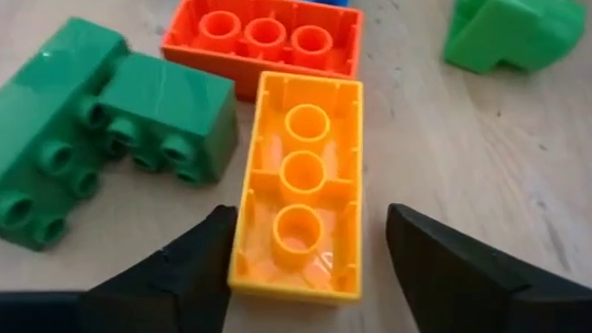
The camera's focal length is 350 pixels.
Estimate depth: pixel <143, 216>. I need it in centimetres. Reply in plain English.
Pixel <143, 216> sits 11.1 cm from the camera.
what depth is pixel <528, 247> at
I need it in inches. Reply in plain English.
The depth of pixel <528, 247> is 4.5 in.
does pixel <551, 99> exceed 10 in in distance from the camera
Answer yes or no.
no
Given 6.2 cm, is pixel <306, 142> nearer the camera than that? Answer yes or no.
no
